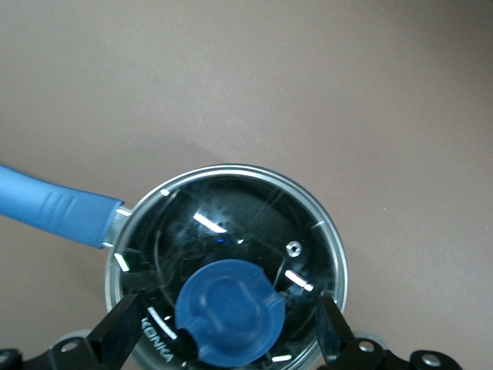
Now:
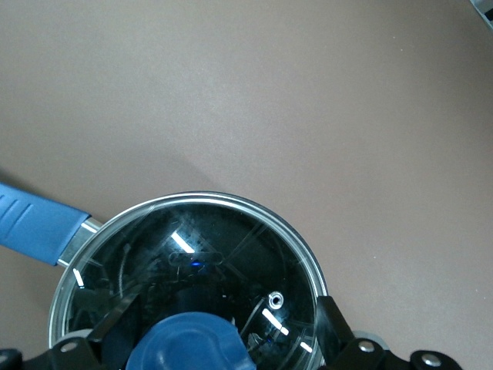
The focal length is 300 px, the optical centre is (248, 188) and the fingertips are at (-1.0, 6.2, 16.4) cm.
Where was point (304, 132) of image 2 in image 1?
[301, 103]
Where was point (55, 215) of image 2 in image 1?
[95, 204]
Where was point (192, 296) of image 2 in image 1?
[222, 255]
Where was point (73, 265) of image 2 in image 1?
[116, 247]
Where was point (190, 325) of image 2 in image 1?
[223, 271]
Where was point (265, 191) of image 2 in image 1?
[273, 162]
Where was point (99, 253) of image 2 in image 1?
[136, 233]
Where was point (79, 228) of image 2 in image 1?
[115, 213]
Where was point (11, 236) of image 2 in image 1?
[64, 226]
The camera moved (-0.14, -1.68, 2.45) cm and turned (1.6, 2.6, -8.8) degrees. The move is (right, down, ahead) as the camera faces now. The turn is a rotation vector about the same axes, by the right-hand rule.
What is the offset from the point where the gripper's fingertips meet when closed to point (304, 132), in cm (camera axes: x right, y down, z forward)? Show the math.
Match in image 1: (301, 103)
Lens distortion: small
Without the rotation = (301, 103) rotated by (-1.6, -2.6, 8.8) degrees = (298, 120)
Parallax in y = 120 − 132 = -12 px
Pixels from centre = 120 − 188 = -68 px
Depth = (focal length × move down − pixels from centre × move ahead) / parallax = (300 × (-1.68) − (-68) × 2.45) / (-12) = (-504 − (-166.6)) / (-12) = -337.4 / (-12) = 28.1 cm
Right of the camera = (x − centre x) × depth / focal length = (304 − 248) × 28.1 / 300 = 5.2 cm
Down from the camera = (y − centre y) × depth / focal length = (132 − 188) × 28.1 / 300 = -5.2 cm
From the fingertips = (right, down, depth) − fingertips = (5.2, -5.2, 28.1) − (-1.0, 6.2, 16.4) = (6.2, -11.4, 11.7) cm
Between the fingers? no
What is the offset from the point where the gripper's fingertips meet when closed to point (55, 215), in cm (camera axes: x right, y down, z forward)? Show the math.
Match in image 1: (95, 204)
Lens distortion: small
Without the rotation = (95, 204) rotated by (-1.6, -2.6, 8.8) degrees = (76, 188)
Parallax in y = 188 − 215 = -27 px
Pixels from centre = 188 − 188 = 0 px
Depth = (focal length × move down − pixels from centre × move ahead) / parallax = (300 × (-1.68) − 0 × 2.45) / (-27) = (-504 − 0) / (-27) = -504 / (-27) = 18.7 cm
Right of the camera ≈ -12.2 cm
Down from the camera ≈ 1.7 cm
From the fingertips = (right, down, depth) − fingertips = (-12.2, 1.7, 18.7) − (-1.0, 6.2, 16.4) = (-11.2, -4.5, 2.3) cm
Between the fingers? no
